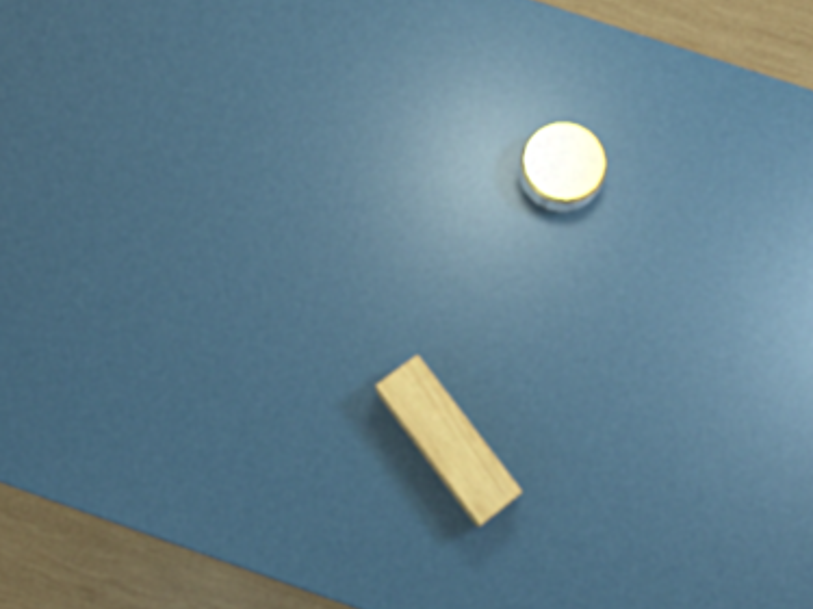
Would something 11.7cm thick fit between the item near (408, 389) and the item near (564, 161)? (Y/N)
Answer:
Y
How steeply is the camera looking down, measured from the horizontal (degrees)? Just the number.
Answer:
77
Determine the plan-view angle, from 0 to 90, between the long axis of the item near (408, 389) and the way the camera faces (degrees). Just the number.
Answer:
38
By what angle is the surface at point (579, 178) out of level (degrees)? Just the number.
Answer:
1
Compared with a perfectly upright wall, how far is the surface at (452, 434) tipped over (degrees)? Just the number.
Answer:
90
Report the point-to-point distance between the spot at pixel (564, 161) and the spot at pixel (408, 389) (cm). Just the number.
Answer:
27.2
